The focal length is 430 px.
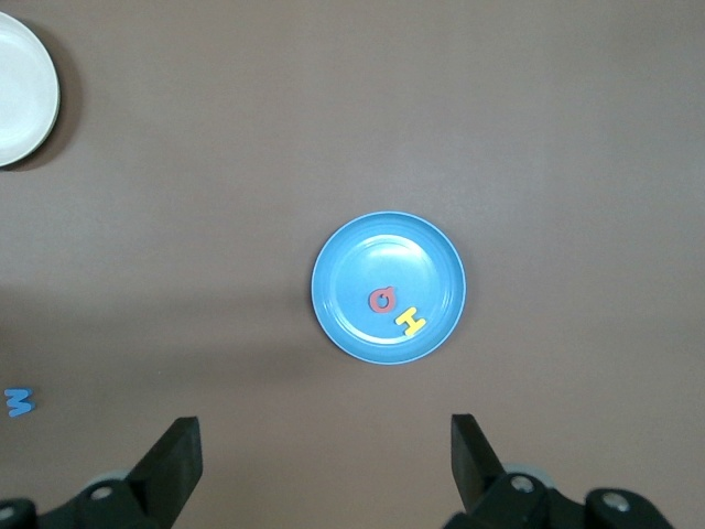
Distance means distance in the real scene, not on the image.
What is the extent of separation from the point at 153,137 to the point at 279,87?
179mm

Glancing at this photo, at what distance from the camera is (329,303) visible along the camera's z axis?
0.558 meters

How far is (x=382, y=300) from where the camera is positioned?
1.846ft

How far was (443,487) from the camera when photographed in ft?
1.924

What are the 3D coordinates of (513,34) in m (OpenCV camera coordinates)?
(0.207, -0.301, 0.549)

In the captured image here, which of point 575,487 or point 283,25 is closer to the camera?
point 283,25

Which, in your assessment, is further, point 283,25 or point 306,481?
point 306,481

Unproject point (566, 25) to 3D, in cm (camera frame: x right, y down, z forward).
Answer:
(27.5, -31.2, 54.8)

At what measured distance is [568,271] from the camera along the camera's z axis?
22.31 inches

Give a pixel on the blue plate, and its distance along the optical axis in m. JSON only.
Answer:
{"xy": [375, 248], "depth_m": 0.560}

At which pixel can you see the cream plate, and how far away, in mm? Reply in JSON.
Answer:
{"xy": [22, 88], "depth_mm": 549}

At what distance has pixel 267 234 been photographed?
566 millimetres

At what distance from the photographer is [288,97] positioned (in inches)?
21.87

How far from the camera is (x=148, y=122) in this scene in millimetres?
558

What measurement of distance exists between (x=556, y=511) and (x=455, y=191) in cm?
49.6

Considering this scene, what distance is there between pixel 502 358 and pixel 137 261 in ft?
1.671

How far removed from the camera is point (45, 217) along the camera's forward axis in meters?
0.566

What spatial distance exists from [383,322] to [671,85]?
1.596ft
